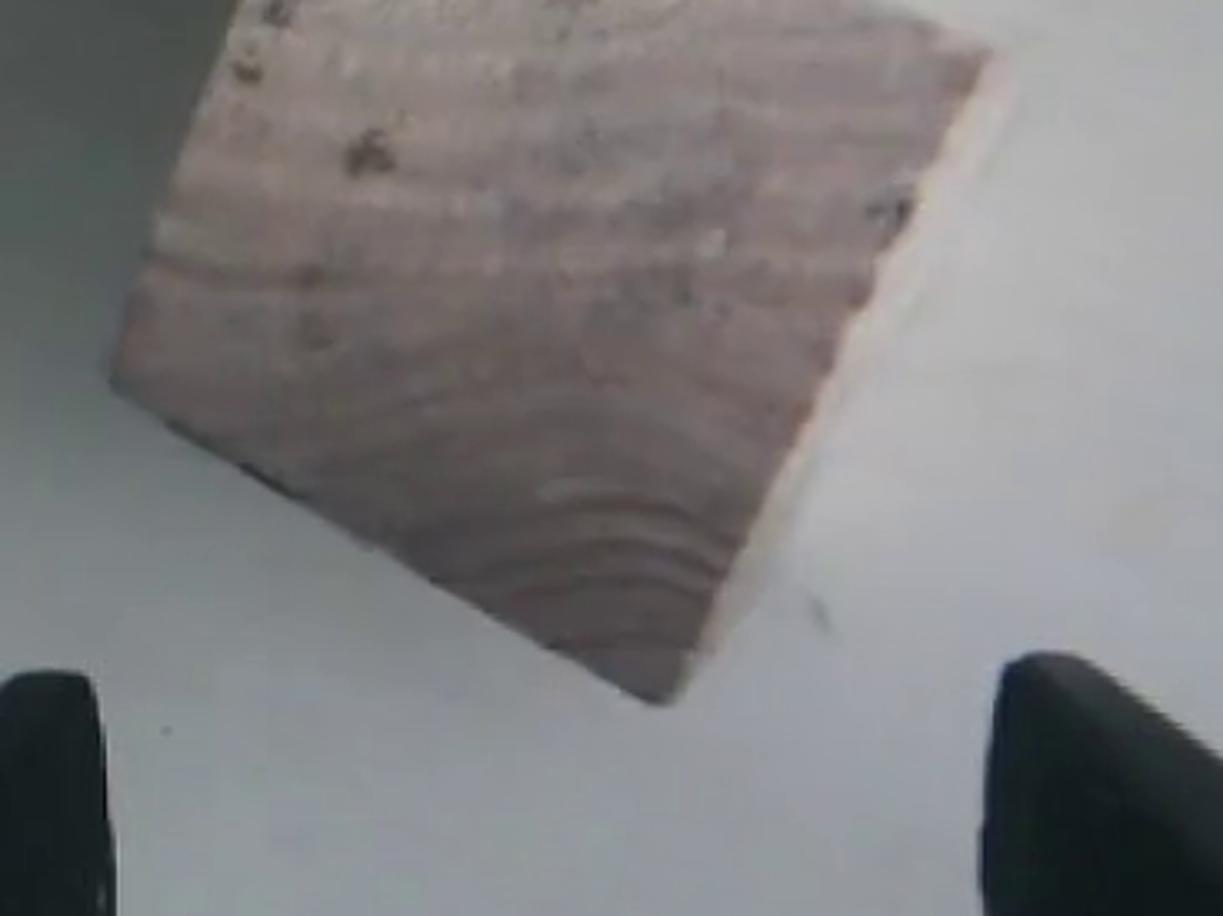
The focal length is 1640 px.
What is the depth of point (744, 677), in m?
0.163
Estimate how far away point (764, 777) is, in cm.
16.3
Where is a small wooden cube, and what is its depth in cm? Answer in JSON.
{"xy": [551, 168], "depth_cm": 10.8}
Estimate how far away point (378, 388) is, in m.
0.115
